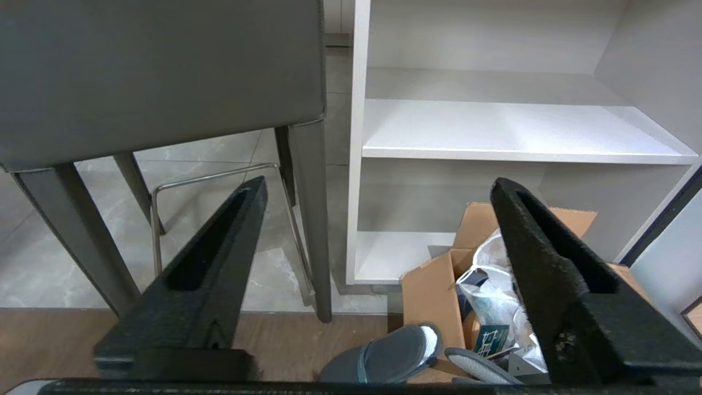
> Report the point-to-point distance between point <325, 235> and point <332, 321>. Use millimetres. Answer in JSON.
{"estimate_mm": 300}
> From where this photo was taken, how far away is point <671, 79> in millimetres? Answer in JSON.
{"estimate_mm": 608}
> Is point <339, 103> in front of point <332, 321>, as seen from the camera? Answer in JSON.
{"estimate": false}
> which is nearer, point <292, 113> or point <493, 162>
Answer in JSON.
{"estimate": "point <292, 113>"}
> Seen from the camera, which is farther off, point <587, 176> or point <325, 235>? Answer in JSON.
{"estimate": "point <587, 176>"}
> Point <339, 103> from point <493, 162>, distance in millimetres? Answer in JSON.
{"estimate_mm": 862}
